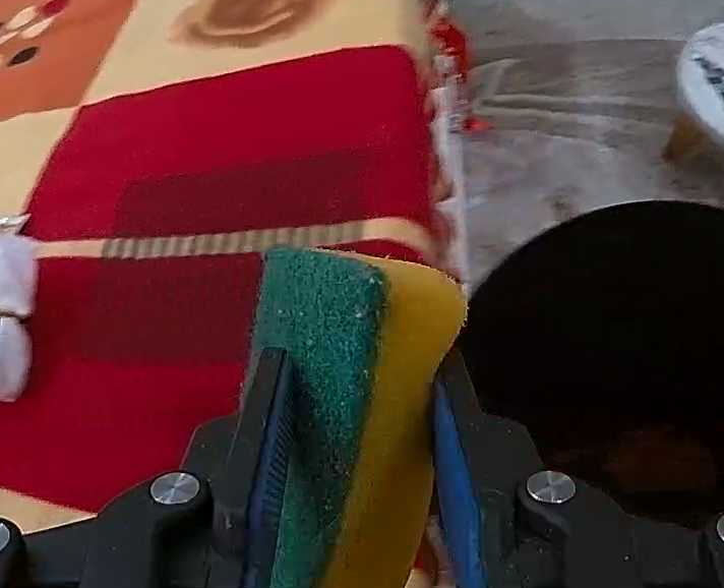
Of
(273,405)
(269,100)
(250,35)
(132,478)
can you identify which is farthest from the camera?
(250,35)

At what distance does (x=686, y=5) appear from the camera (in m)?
0.994

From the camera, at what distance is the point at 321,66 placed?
34.9 cm

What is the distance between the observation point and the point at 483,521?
7.9cm

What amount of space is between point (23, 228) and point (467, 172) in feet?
2.270

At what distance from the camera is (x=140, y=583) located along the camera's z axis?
0.212ft

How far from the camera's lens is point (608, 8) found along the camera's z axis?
1.033 meters

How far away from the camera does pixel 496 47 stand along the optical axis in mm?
1041

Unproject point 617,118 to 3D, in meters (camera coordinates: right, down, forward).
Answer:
(0.402, -0.264, 0.896)

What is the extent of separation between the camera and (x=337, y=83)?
338 millimetres

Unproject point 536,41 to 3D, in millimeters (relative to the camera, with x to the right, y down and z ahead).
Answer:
(317, -445, 1029)

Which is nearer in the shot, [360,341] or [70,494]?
[360,341]

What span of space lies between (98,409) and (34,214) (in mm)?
154

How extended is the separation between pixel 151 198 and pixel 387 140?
13.2 centimetres

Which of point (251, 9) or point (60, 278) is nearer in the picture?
point (60, 278)

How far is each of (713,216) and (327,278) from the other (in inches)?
8.57

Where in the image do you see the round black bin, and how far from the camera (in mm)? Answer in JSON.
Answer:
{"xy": [678, 353], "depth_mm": 307}

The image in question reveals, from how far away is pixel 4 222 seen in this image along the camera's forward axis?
33.3 centimetres
